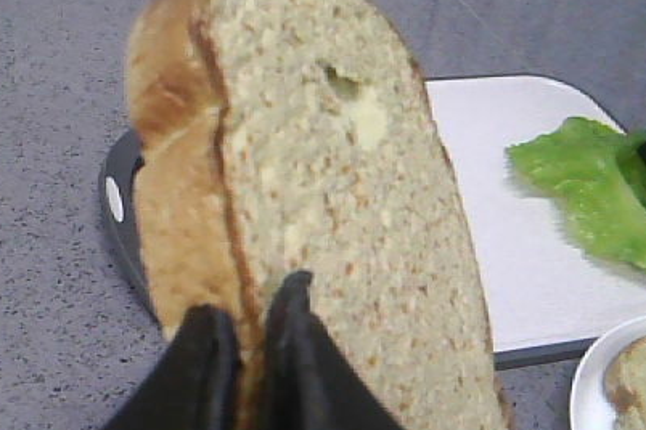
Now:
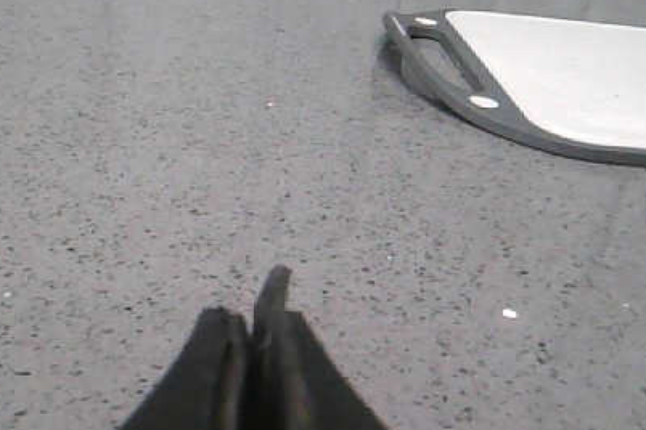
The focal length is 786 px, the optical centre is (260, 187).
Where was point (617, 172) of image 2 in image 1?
hidden
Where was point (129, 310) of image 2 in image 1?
out of view
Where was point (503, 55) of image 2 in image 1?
hidden
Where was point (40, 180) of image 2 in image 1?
out of view
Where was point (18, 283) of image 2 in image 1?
out of view
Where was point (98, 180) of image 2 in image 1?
out of view
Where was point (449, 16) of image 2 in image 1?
hidden
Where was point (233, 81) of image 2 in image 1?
out of view
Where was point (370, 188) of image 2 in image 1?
out of view
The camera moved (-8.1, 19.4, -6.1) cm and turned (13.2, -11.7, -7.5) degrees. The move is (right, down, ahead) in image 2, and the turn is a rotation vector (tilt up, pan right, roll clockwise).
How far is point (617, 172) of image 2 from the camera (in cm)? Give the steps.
Match in image 1: hidden, so can't triangulate
Depth ≈ 37.2 cm
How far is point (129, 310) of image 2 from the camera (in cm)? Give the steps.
Match in image 1: out of view, so can't triangulate
Depth ≈ 23.8 cm
